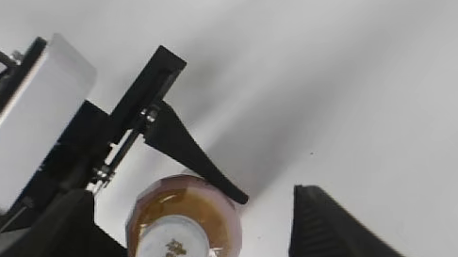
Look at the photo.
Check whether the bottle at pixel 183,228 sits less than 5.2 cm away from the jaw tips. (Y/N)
N

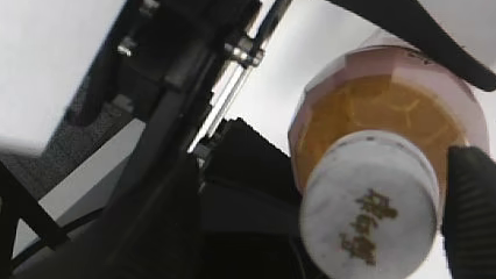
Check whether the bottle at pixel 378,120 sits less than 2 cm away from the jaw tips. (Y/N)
N

